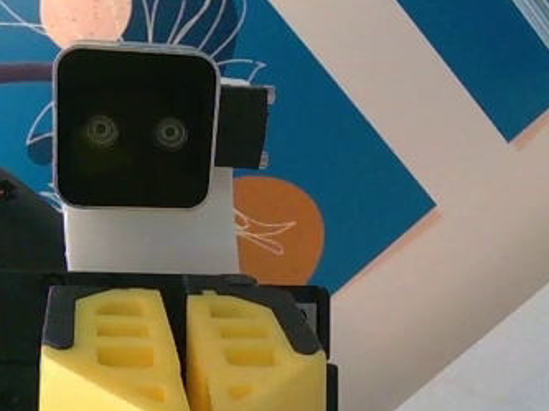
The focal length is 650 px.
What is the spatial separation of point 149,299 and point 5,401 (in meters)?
0.055

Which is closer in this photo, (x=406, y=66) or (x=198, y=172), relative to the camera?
(x=198, y=172)

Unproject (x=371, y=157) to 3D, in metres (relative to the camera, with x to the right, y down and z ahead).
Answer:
(0.110, -0.054, 0.772)

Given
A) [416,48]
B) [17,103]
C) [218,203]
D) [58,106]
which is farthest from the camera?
[416,48]

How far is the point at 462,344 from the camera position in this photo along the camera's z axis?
813 millimetres

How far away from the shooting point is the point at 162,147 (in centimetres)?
17.1

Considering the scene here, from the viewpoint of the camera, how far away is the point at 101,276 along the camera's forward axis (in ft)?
0.552

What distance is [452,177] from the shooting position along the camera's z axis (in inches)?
31.06

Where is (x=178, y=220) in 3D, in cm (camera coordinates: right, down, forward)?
(-2.7, 0.4, 17.8)

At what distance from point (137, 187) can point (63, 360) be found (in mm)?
68

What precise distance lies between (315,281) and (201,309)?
64.1 centimetres

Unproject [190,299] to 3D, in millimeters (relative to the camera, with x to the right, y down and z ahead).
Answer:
(-20, 22, 148)

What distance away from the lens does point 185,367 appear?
152mm

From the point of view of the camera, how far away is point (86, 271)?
0.554 ft

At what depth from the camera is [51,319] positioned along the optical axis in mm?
129

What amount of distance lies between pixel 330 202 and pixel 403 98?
0.143m

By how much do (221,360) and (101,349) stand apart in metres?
0.023

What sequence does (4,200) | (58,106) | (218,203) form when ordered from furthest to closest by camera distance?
(4,200) > (218,203) > (58,106)

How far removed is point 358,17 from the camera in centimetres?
75.3

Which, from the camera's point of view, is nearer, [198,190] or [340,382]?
[198,190]

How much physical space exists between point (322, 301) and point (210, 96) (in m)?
0.069

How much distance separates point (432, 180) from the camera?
0.786 metres

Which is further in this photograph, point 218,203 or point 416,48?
point 416,48
